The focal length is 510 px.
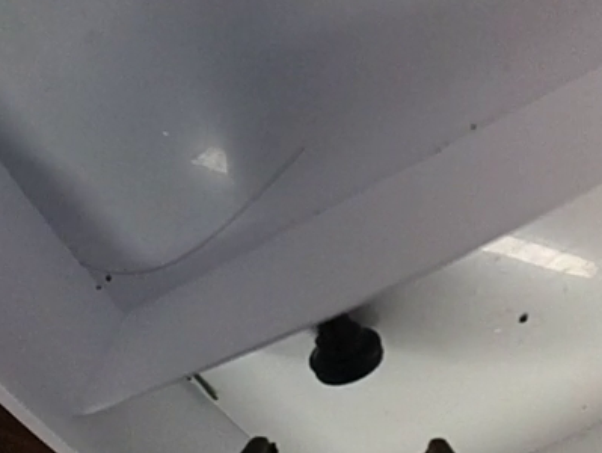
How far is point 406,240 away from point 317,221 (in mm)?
27

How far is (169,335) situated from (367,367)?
0.133ft

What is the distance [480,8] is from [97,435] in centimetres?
10.7

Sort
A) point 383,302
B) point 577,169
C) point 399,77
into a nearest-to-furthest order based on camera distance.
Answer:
point 577,169 → point 399,77 → point 383,302

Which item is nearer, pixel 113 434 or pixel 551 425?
pixel 113 434

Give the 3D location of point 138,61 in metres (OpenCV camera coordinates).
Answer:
(-0.030, -0.030, 0.086)

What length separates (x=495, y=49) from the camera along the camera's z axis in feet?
0.262

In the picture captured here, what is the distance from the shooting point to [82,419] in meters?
0.090

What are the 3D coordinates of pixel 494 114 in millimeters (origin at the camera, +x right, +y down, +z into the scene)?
(35, -20, 86)

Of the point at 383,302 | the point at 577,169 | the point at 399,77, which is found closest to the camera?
the point at 577,169

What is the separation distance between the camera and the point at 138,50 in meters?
0.085

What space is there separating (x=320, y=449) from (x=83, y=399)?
0.070 m

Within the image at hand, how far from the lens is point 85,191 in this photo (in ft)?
0.329

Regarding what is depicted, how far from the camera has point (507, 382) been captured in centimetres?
11.8

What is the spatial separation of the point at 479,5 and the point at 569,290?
0.066 m

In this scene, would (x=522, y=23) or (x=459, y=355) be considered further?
(x=459, y=355)

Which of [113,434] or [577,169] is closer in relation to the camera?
[577,169]

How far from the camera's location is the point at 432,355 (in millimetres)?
114

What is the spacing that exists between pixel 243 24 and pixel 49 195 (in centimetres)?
5.6

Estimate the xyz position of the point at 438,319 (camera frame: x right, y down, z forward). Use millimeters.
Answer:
(30, 21, 109)

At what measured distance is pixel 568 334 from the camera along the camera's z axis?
10.9 centimetres

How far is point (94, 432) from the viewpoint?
9.1cm

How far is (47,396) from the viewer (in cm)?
8.5
